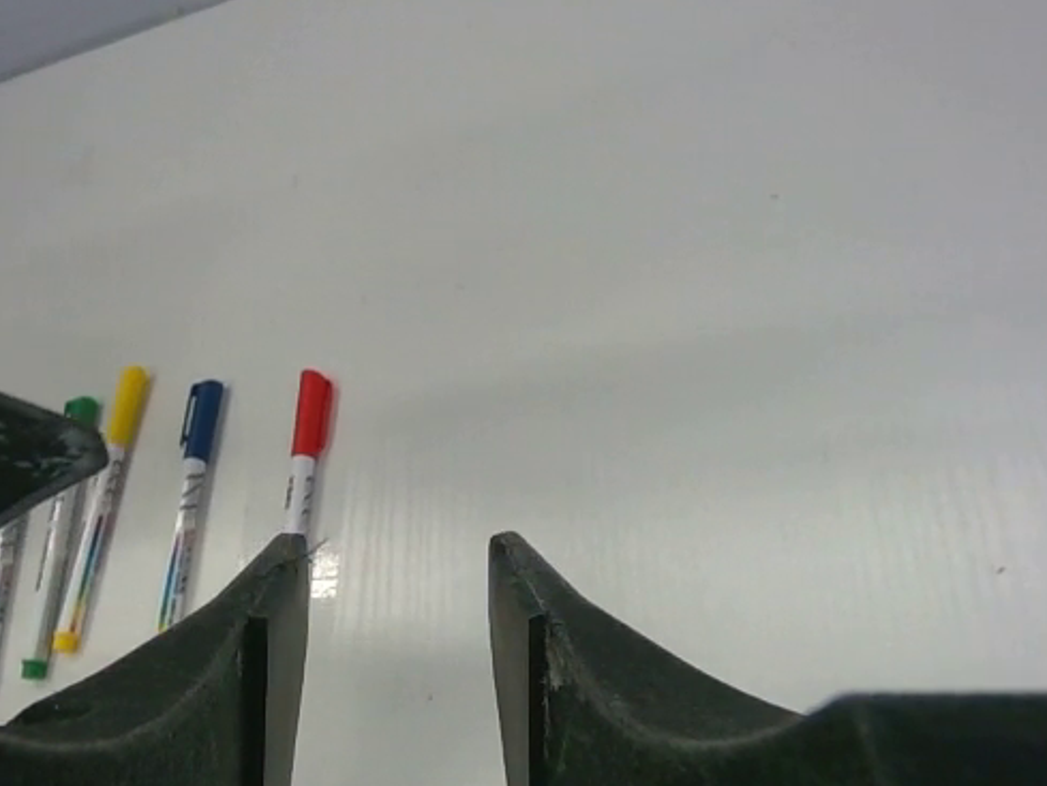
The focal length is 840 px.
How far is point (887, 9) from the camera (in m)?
0.348
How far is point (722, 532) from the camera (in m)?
0.288
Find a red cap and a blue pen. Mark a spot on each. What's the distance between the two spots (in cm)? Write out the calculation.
Red cap: at (315, 388), depth: about 37.1 cm
Blue pen: at (206, 397), depth: about 39.2 cm
Offset in the image plane: about 5.3 cm
Depth offset = 39.2 - 37.1 = 2.1 cm
Distance = sqrt(offset in the image plane^2 + depth offset^2) = sqrt(5.3^2 + 2.1^2) = 5.7 cm
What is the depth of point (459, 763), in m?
0.290
